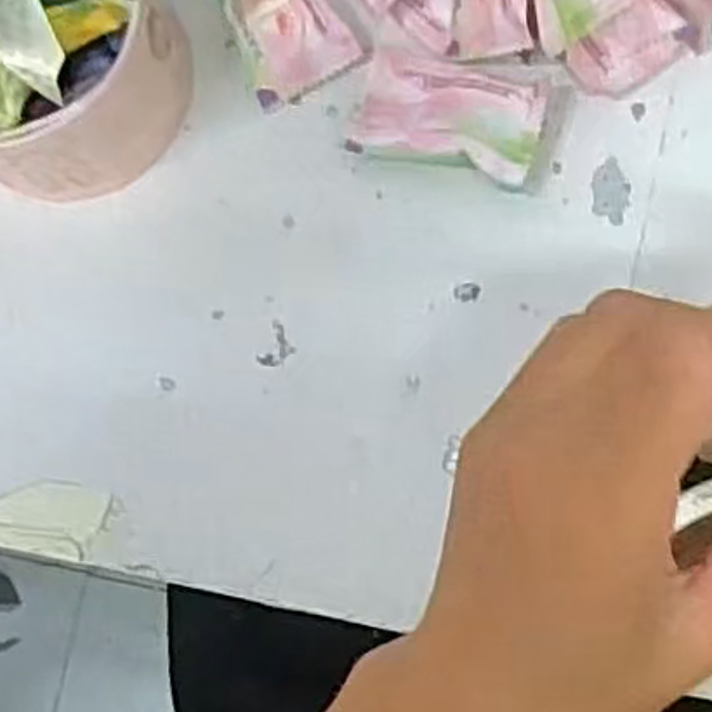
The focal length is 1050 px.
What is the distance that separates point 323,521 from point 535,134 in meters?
0.140

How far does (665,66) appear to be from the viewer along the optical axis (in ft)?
1.135

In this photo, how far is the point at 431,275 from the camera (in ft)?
1.143

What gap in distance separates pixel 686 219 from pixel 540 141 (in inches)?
2.07

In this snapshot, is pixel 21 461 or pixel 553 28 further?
pixel 21 461

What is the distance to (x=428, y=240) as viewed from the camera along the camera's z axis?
0.351 metres

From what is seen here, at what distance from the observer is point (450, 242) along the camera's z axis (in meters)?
0.349

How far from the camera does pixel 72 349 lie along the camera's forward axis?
379mm

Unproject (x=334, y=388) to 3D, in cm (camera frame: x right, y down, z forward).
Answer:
(-0.6, 1.1, 34.6)

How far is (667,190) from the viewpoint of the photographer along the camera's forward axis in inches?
13.34

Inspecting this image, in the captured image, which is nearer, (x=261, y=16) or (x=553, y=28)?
(x=553, y=28)

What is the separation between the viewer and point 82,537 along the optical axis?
1.155 feet

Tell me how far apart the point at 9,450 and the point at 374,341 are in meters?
0.129

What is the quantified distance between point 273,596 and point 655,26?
8.50 inches

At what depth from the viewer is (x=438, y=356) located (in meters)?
0.340

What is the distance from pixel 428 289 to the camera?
0.347 meters

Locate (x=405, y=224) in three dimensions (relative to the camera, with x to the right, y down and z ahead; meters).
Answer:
(0.017, -0.042, 0.354)

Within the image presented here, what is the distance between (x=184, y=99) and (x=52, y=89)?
0.062 m

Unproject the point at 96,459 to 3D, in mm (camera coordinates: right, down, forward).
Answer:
(-85, 35, 363)

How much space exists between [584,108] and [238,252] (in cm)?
12.3
